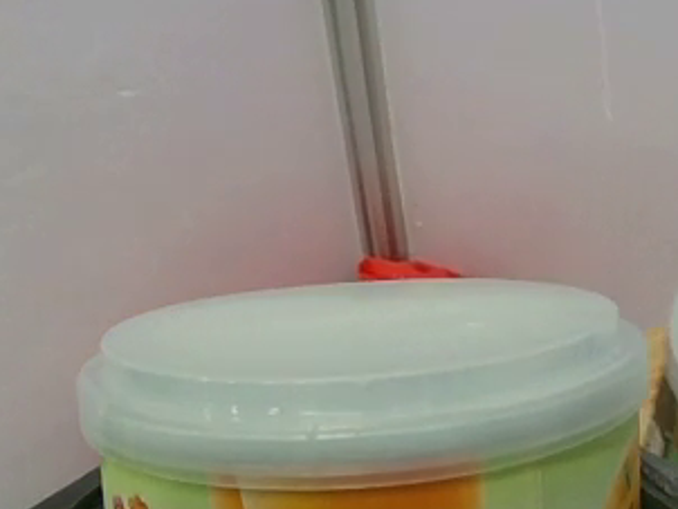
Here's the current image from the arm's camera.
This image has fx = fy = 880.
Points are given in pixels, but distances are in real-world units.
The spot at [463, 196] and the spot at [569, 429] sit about 64 centimetres from each other.
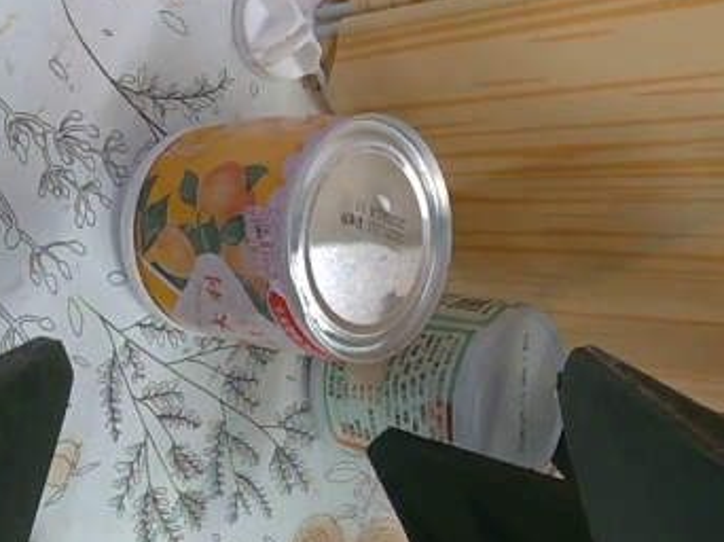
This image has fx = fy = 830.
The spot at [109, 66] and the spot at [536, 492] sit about 17 centimetres from each other.
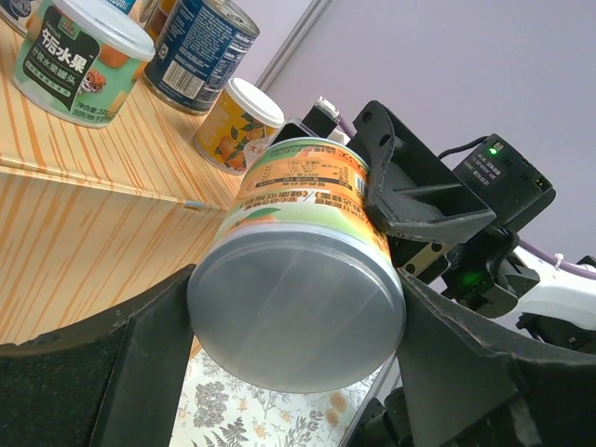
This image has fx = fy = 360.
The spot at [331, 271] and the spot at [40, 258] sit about 22 centimetres from each other.
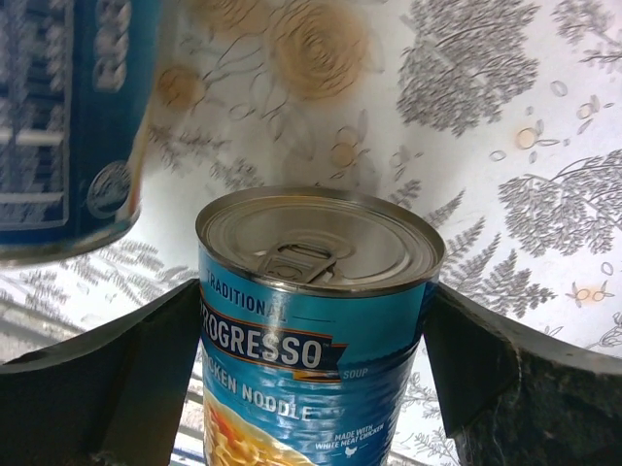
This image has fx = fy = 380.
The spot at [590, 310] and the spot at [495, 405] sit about 16 centimetres from each other.
